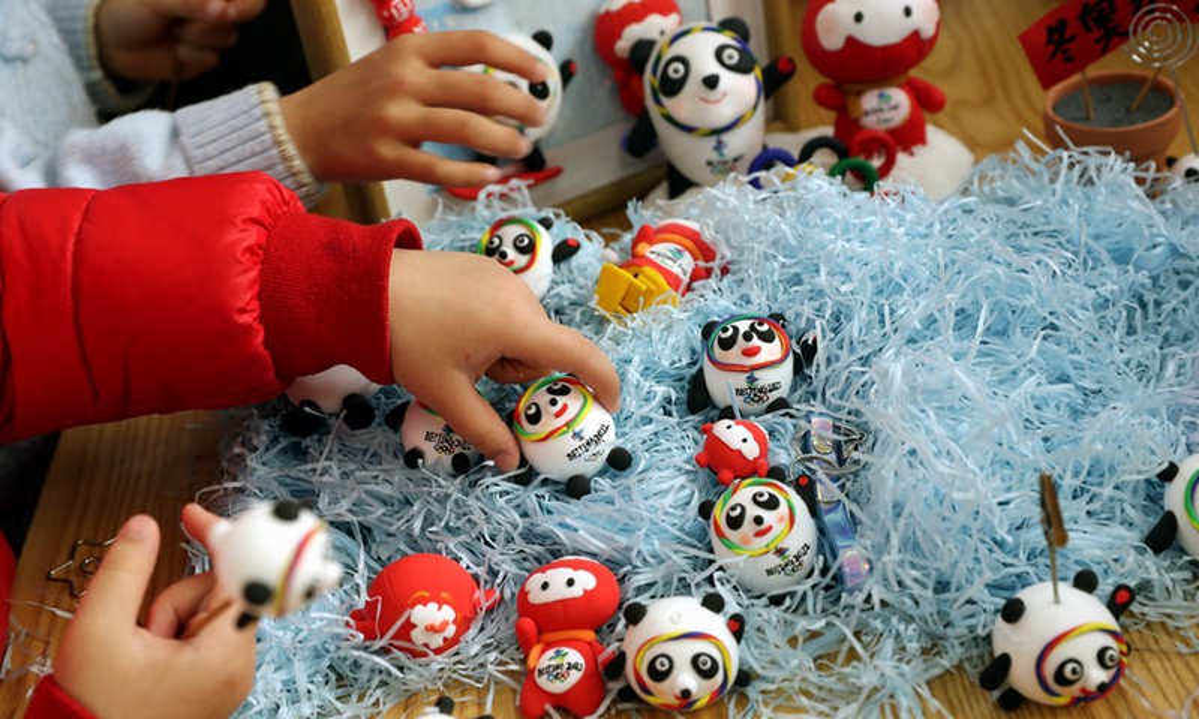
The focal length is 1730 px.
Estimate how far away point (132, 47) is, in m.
0.908
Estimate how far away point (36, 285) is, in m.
0.658
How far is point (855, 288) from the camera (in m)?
0.712
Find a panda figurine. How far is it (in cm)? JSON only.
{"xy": [703, 102], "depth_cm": 80.4}
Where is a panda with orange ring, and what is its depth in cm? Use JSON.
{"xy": [1058, 644], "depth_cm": 58.4}
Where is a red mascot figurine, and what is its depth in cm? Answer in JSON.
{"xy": [421, 605], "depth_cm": 63.2}
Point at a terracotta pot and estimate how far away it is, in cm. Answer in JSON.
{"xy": [1117, 137], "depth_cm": 77.8}
